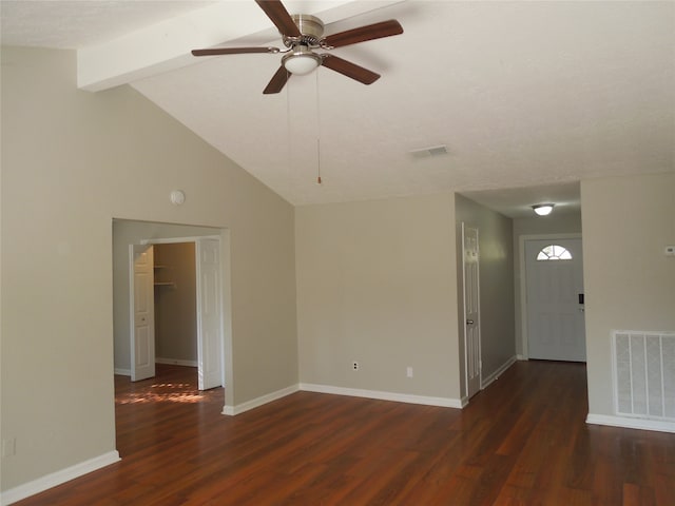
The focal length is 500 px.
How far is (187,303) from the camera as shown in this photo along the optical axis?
8469 mm

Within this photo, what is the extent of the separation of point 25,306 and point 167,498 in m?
1.66

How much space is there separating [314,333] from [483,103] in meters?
3.67

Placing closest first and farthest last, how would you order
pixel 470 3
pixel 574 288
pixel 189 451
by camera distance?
1. pixel 470 3
2. pixel 189 451
3. pixel 574 288

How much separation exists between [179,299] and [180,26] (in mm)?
6043

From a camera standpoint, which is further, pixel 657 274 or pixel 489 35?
pixel 657 274

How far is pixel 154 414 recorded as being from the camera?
5.46m

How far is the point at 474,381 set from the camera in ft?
20.2

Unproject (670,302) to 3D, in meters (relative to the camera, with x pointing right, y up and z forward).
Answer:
(3.09, -0.45, 4.66)

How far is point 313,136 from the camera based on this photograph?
476 cm

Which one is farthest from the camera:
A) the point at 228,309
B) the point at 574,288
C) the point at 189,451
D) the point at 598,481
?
the point at 574,288

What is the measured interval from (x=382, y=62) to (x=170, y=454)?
11.8 feet

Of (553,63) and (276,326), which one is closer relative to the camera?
(553,63)

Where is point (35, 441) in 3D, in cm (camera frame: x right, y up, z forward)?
(-214, -133, 356)

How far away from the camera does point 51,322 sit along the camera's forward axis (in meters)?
3.68

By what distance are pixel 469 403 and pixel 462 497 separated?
2468mm

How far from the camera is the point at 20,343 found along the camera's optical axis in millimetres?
3494

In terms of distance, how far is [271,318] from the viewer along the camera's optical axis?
607 centimetres

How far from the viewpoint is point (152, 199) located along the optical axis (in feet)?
14.9

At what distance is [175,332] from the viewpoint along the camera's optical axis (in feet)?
28.0

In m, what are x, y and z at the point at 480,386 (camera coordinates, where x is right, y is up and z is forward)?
(1.82, -1.70, 6.39)

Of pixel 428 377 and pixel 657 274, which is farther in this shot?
pixel 428 377

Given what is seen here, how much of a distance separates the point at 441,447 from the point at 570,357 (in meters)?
4.64
